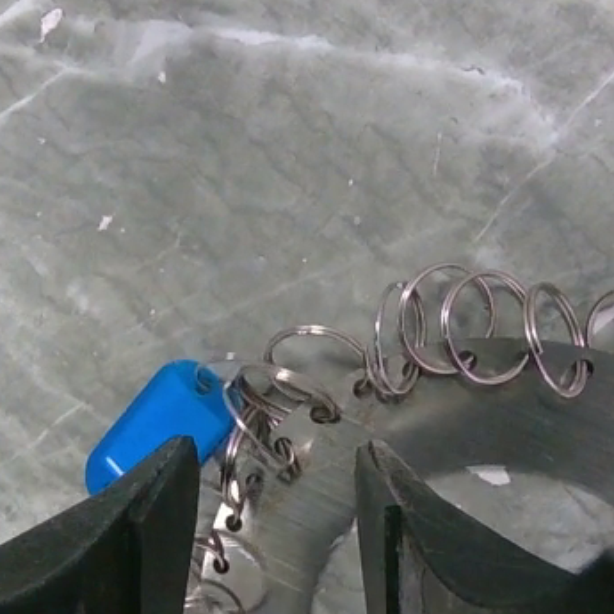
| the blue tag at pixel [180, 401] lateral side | Left. |
